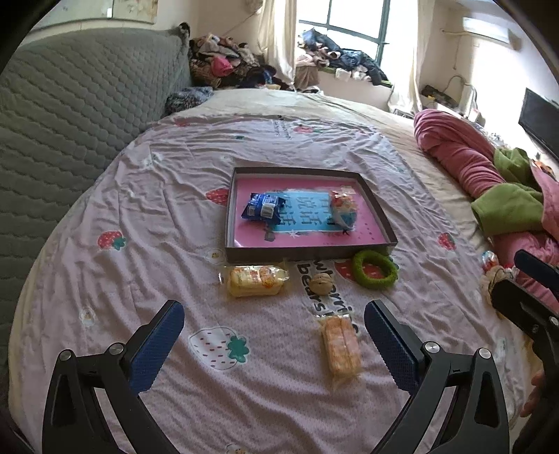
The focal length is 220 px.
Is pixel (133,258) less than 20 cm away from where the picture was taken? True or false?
false
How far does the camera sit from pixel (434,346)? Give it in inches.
2.5 in
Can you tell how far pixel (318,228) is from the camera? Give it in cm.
39.7 cm
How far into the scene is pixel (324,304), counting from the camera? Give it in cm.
29.7 cm
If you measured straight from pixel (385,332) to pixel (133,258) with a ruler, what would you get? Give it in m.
0.368 m
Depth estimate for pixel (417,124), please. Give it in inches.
30.4 in
